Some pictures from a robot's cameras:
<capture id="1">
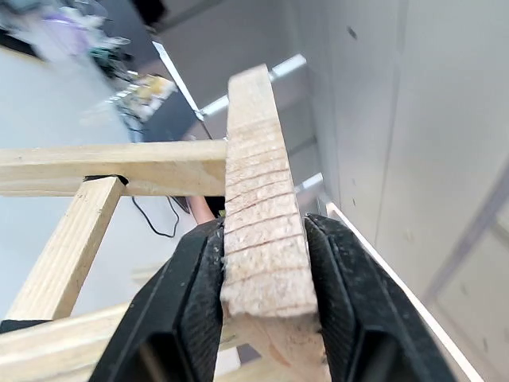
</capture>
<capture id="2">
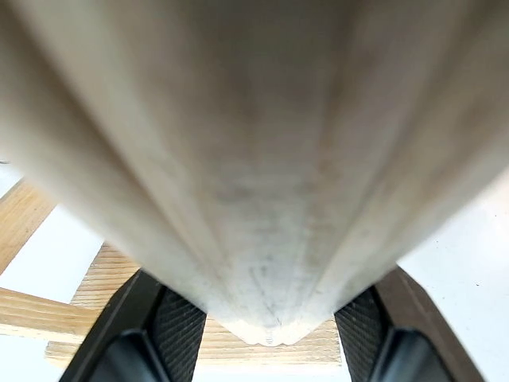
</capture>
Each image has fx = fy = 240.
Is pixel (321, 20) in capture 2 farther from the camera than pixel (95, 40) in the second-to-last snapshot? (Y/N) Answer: N.
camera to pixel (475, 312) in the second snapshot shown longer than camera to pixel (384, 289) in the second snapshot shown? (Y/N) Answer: Y.
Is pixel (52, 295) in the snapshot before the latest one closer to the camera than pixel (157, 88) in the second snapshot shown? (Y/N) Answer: N.
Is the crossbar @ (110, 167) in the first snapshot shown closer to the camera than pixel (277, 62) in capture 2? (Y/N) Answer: N.
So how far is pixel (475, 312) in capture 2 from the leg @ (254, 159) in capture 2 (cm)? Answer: 24.5
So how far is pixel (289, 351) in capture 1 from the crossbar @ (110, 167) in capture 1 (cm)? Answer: 15.0
